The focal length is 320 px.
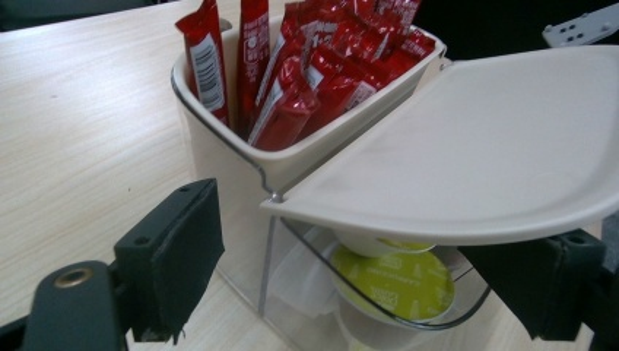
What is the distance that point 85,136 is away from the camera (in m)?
0.266

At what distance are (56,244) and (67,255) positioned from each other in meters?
0.012

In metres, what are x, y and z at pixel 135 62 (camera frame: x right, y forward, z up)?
(-0.190, 0.345, 0.124)

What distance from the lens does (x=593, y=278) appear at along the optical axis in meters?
0.062

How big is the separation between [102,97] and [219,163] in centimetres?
25.1

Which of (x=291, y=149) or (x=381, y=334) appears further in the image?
(x=381, y=334)

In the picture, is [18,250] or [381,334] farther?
[18,250]

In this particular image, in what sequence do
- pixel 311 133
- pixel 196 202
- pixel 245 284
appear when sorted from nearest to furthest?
pixel 196 202
pixel 311 133
pixel 245 284

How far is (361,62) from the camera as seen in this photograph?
5.89 inches

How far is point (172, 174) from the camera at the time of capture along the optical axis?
25.8cm

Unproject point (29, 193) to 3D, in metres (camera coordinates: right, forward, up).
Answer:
(-0.198, 0.223, -0.013)

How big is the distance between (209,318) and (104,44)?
33.4 centimetres

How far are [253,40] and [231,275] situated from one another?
0.135 meters

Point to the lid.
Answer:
[498,163]

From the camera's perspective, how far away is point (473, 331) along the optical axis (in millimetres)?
219

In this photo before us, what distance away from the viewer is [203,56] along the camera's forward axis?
4.68 inches

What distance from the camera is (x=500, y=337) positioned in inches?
8.65

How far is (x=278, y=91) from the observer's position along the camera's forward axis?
116 mm
